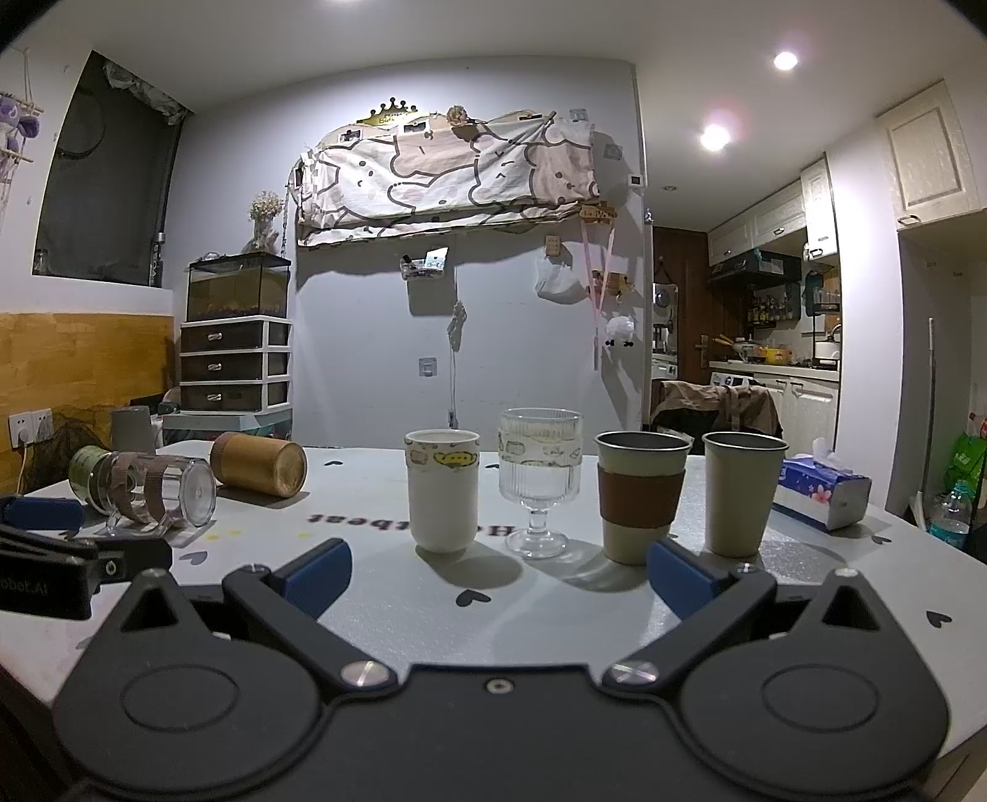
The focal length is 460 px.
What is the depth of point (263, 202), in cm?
119.2
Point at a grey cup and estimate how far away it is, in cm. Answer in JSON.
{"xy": [132, 428], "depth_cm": 46.7}
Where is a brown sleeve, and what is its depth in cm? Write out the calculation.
Position in the image: (641, 494)
Edge pixels: (599, 495), (678, 501)
Span in pixels = √((678 - 599)² + (501 - 495)²) = 79 px
Actual span ≈ 6.6 cm
Distance = focal length × actual span / span in pixels = 460 × 6.6 / 79 = 38.4 cm
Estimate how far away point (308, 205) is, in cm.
125.7
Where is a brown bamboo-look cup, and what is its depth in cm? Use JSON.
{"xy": [259, 462], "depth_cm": 49.1}
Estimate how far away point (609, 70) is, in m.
1.192
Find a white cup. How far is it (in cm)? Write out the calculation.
Position in the image: (442, 487)
Edge pixels: (440, 429), (449, 553)
Span in pixels = √((449 - 440)² + (553 - 429)²) = 124 px
Actual span ≈ 11.0 cm
Distance = focal length × actual span / span in pixels = 460 × 11.0 / 124 = 40.8 cm
